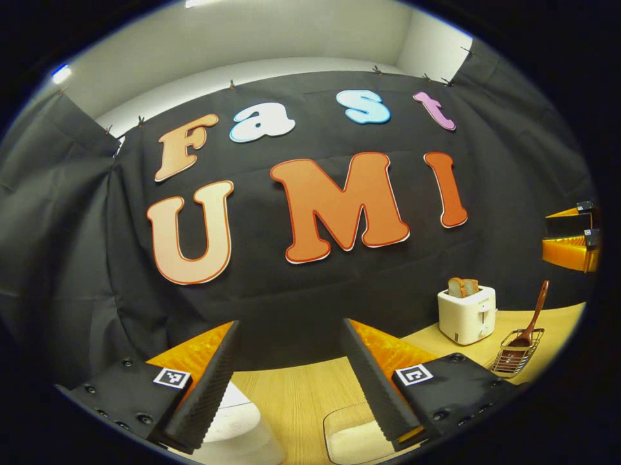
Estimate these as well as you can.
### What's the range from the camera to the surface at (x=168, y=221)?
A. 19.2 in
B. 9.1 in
A

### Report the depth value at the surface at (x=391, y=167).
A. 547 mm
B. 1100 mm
A

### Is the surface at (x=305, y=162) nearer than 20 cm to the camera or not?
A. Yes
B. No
B

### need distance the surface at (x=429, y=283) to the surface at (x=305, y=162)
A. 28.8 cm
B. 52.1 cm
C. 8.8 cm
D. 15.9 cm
B

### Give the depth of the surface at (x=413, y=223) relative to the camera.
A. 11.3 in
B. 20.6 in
B

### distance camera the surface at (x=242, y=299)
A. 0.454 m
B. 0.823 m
A

